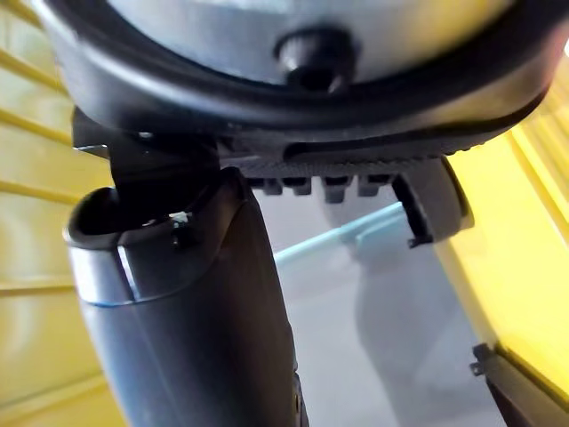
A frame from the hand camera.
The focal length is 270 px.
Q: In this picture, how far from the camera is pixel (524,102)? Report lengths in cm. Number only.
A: 6.6
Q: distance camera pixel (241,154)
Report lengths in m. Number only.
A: 0.075
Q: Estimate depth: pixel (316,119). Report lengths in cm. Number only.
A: 5.9
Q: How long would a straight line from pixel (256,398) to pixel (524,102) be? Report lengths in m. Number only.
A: 0.103
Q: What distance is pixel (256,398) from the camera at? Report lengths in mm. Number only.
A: 72
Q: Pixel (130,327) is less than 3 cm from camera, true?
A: No.
